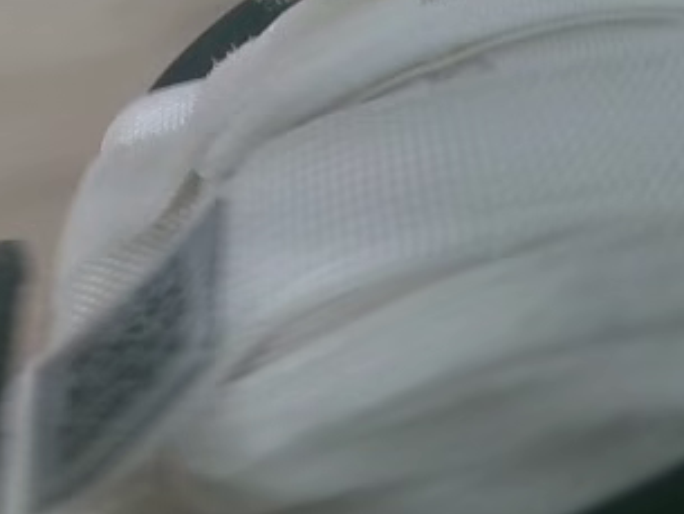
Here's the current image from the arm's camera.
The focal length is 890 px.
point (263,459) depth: 8.0 cm
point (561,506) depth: 8.0 cm
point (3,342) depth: 7.9 cm
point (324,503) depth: 7.9 cm
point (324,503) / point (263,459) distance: 0.7 cm
